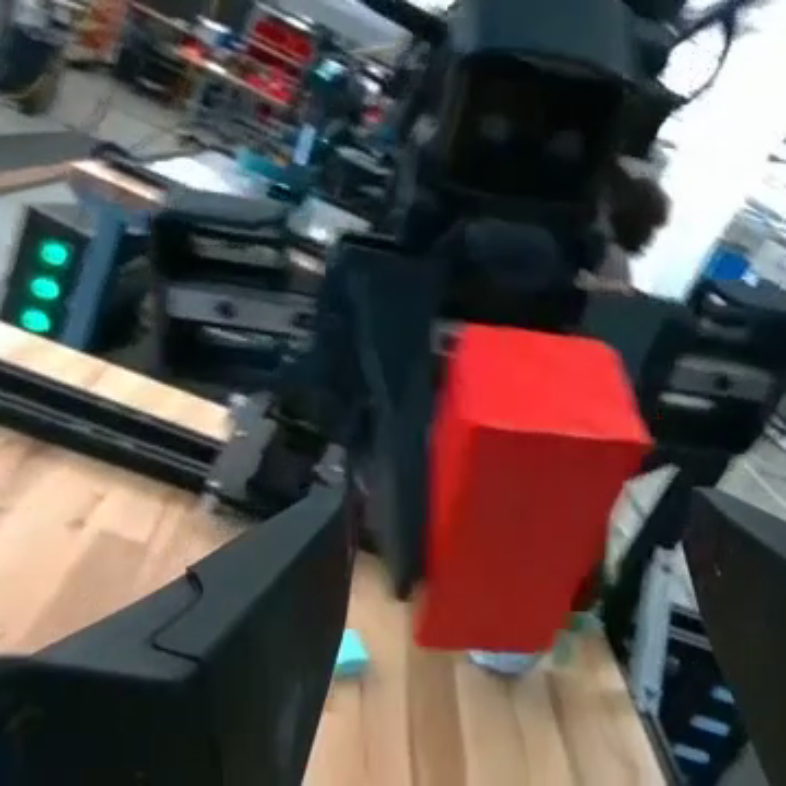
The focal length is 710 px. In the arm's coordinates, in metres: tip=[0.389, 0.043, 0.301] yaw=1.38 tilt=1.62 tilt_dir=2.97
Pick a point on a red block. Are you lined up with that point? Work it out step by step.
Red block: at (520, 492)
Going straight down, the gripper lands at: (535, 523)
Offset right in the picture ~ -0.002 m
Offset up in the picture ~ 0.008 m
Picture right, in the arm's axes = (cos(yaw), sin(yaw)) = (cos(1.38), sin(1.38)) = (0.190, 0.982)
Picture up, in the arm's axes = (-sin(yaw), cos(yaw)) = (-0.982, 0.190)
Move = offset right * picture right + offset up * picture up = -0.002 * (0.190, 0.982) + 0.008 * (-0.982, 0.190) = (-0.008, 0.000) m
Target = tip + move = (0.389, 0.043) + (-0.008, 0.000) = (0.381, 0.043) m
Length of the move = sqrt((-0.008)**2 + 0.000**2) = 0.008 m
Lined up (within 0.02 m)? 0.008 < 0.02, so yes
